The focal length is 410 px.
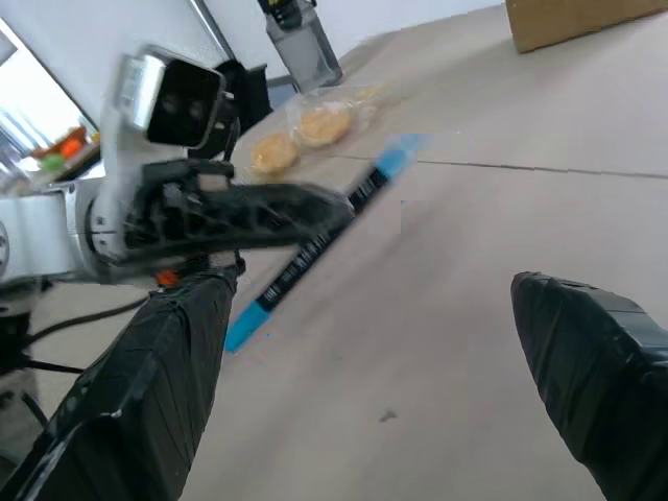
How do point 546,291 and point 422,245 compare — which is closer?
point 546,291

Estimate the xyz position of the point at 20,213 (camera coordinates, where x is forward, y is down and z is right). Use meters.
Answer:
(0.224, -0.020, -0.170)

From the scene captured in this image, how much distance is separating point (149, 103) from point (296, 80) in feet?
1.801

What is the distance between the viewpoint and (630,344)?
6.3 centimetres

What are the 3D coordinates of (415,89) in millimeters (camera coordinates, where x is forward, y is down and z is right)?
(540, -211, 114)

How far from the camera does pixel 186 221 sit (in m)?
0.193

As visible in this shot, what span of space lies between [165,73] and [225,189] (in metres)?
0.059

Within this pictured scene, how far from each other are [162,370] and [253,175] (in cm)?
48.7

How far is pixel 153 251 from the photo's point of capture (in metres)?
0.196

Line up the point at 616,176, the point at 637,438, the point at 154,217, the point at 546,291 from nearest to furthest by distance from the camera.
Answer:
the point at 637,438 → the point at 546,291 → the point at 154,217 → the point at 616,176

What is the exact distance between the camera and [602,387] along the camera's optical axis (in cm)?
6.6

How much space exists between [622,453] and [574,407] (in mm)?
11

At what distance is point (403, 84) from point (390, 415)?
49.3 cm

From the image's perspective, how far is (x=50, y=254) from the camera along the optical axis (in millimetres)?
227

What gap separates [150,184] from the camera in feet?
0.654

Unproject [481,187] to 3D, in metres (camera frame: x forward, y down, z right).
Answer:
(0.316, -0.048, 0.117)

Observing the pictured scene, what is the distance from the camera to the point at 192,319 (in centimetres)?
7.5

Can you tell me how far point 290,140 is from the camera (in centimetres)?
52.6

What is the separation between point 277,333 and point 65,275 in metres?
0.142

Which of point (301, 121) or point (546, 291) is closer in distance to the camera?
point (546, 291)

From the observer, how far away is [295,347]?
0.941ft

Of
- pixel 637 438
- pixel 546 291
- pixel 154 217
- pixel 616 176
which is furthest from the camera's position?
pixel 616 176

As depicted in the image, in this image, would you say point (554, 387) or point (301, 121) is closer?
point (554, 387)
